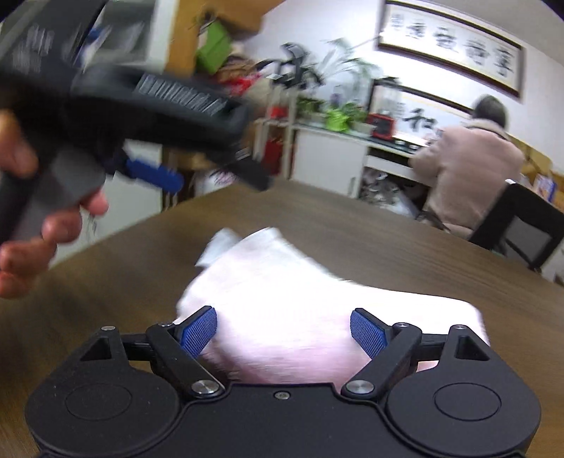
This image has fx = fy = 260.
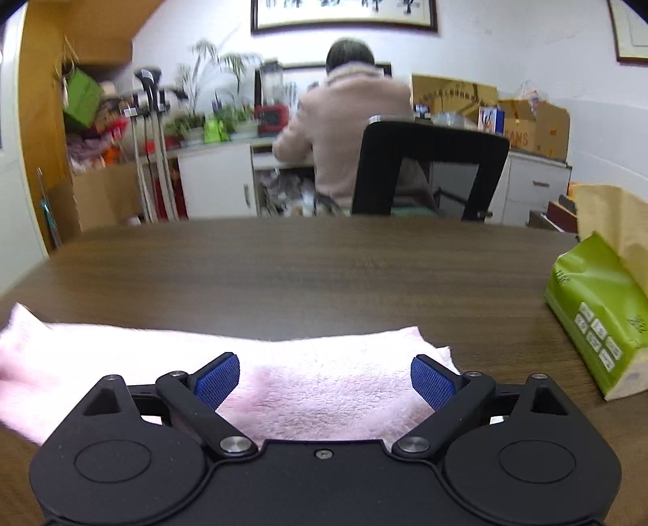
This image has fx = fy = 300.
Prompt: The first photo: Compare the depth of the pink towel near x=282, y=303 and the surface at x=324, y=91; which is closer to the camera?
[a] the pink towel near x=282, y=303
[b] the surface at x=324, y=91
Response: [a]

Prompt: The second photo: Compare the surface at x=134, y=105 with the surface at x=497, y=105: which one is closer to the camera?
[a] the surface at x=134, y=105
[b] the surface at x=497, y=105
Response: [a]

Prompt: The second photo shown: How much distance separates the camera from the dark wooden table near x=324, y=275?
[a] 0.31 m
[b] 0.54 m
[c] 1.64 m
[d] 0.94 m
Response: [a]

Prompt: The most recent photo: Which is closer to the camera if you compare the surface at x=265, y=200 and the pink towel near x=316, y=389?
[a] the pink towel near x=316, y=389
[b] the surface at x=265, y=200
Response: [a]

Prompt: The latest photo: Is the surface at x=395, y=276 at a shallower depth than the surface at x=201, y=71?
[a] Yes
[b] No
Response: [a]

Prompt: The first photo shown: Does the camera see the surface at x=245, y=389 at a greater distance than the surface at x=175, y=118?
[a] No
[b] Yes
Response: [a]

